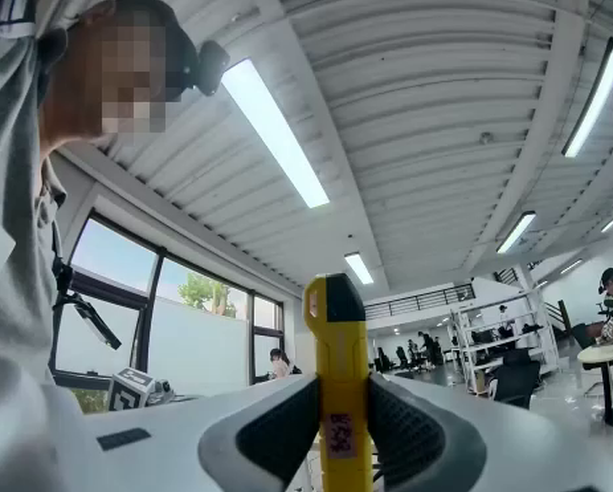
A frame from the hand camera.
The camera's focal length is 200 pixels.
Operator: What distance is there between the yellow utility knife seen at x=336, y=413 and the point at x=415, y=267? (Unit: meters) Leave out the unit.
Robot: 4.36
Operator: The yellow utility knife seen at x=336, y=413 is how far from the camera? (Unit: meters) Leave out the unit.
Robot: 0.08
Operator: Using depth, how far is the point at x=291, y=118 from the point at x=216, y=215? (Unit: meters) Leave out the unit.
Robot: 1.46
